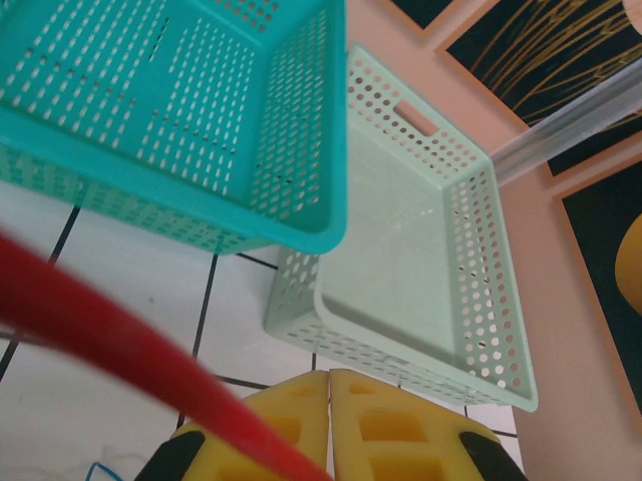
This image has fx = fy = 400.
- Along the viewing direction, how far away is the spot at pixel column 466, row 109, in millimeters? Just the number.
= 597
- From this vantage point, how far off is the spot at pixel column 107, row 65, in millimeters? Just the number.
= 320
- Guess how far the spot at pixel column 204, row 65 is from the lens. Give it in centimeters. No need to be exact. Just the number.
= 39
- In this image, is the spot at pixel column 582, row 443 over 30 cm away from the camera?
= yes
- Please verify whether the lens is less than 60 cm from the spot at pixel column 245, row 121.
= yes
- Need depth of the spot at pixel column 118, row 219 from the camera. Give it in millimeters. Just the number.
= 268
